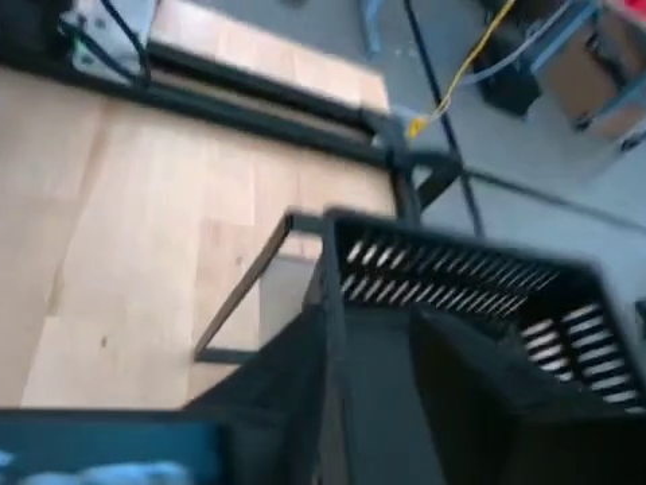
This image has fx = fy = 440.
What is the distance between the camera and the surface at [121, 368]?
0.29 meters
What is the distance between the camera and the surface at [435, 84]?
2.51 meters
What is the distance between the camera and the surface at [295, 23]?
2.24 meters
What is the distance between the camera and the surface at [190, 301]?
0.33 meters
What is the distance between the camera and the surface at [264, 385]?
0.06 meters
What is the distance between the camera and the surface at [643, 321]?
2.23 meters
